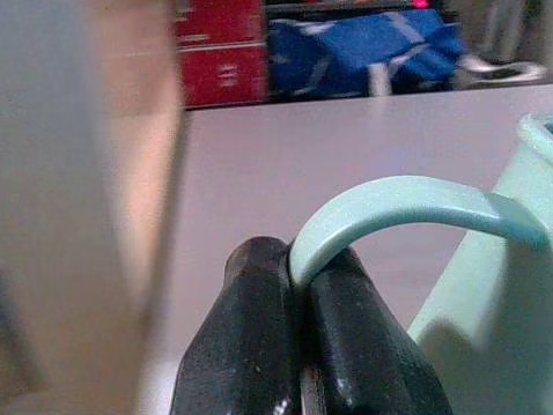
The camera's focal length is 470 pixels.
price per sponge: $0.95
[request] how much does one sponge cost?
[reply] one sponge costs $0.95.
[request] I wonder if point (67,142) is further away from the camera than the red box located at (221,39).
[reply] no
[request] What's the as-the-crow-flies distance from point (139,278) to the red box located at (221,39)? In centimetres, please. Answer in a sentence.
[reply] I get 60 cm.
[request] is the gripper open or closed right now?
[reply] closed, around the handle
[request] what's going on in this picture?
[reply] a dark two-fingered gripper is at the curved handle of a pale green mug or jug over a light tabletop, with red boxes and a blue bag blurred in the background.
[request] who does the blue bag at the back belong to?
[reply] can't tell from the photo
